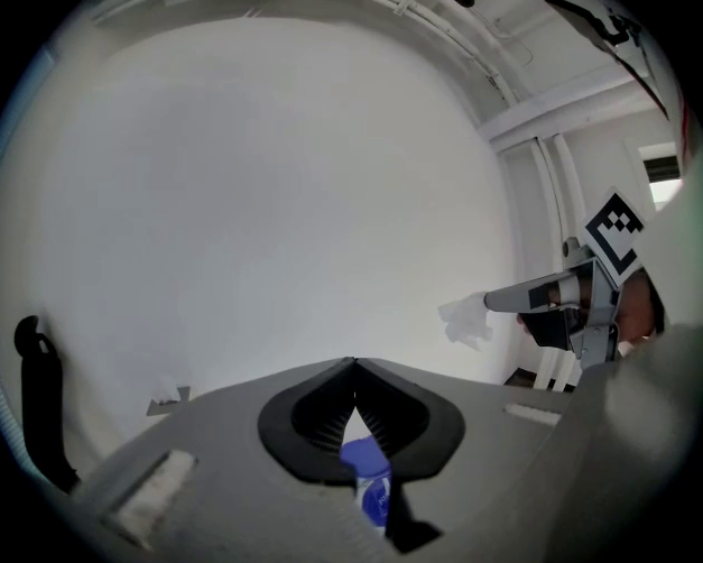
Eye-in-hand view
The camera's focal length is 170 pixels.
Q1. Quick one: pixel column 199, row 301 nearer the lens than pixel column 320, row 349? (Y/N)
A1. Y

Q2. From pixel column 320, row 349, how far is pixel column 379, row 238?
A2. 36.0 cm

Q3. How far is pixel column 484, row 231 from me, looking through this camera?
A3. 74.6 cm

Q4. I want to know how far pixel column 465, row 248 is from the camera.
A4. 66.7 cm

